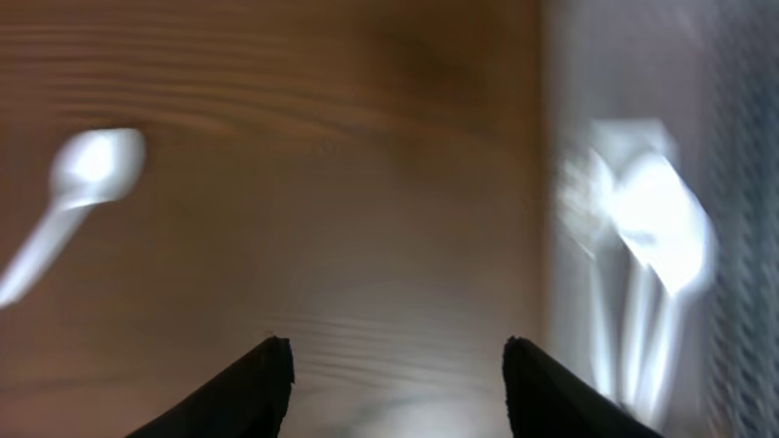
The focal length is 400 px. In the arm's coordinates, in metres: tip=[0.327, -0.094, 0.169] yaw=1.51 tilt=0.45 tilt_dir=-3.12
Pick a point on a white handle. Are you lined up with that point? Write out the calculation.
White handle: at (61, 220)
Where the gripper would land: (400, 266)
Error right in the picture ≈ -0.250 m
Error up in the picture ≈ 0.029 m
Picture right, in the arm's axes = (cos(yaw), sin(yaw)) = (cos(1.51), sin(1.51)) = (0.061, 0.998)
Picture up, in the arm's axes = (-sin(yaw), cos(yaw)) = (-0.998, 0.061)
Move = error right × picture right + error up × picture up = -0.250 × (0.061, 0.998) + 0.029 × (-0.998, 0.061) = (-0.044, -0.248) m
Target = tip + move = (0.327, -0.094) + (-0.044, -0.248) = (0.283, -0.342) m
Distance to move = √((-0.044)² + (-0.248)²) = 0.252 m
Lined up (within 0.02 m)? 0.252 ≥ 0.02, so no
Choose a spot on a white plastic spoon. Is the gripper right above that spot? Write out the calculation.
White plastic spoon: at (95, 169)
Where the gripper would land: (400, 266)
Error right in the picture ≈ -0.216 m
Error up in the picture ≈ 0.066 m
Picture right, in the arm's axes = (cos(yaw), sin(yaw)) = (cos(1.51), sin(1.51)) = (0.061, 0.998)
Picture up, in the arm's axes = (-sin(yaw), cos(yaw)) = (-0.998, 0.061)
Move = error right × picture right + error up × picture up = -0.216 × (0.061, 0.998) + 0.066 × (-0.998, 0.061) = (-0.079, -0.212) m
Target = tip + move = (0.327, -0.094) + (-0.079, -0.212) = (0.248, -0.306) m
Distance to move = √((-0.079)² + (-0.212)²) = 0.226 m
Lined up (within 0.02 m)? 0.226 ≥ 0.02, so no
